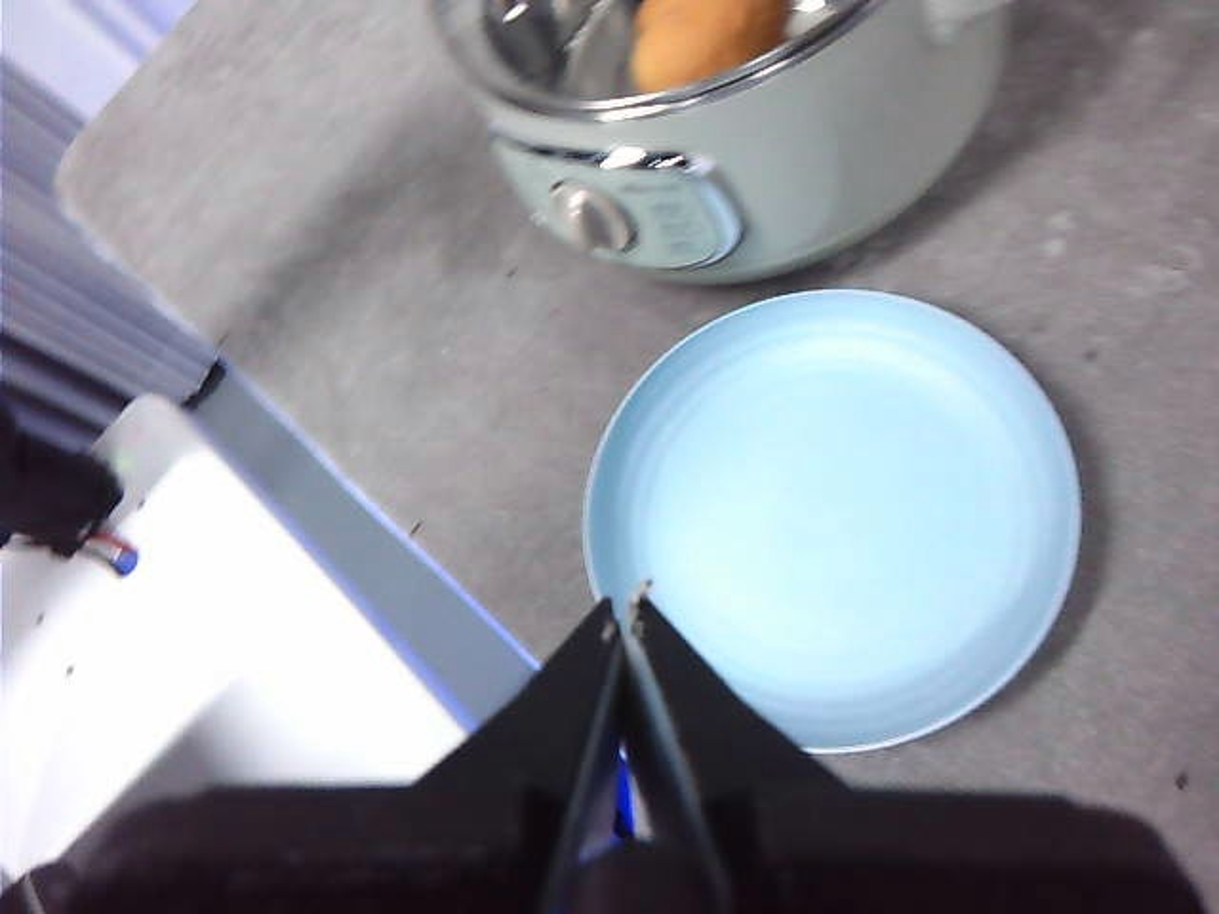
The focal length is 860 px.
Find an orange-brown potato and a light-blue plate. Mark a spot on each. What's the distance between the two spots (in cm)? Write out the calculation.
Orange-brown potato: pixel (688, 39), depth ≈ 37.3 cm
Light-blue plate: pixel (835, 484), depth ≈ 37.8 cm
Difference across the image ≈ 20.4 cm
Depth difference = 37.8 - 37.3 = 0.5 cm
Total distance = sqrt(difference across the image^2 + depth difference^2) = sqrt(20.4^2 + 0.5^2) = 20.4 cm
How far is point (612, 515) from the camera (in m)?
0.403
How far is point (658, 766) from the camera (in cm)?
9.5
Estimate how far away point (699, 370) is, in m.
0.414
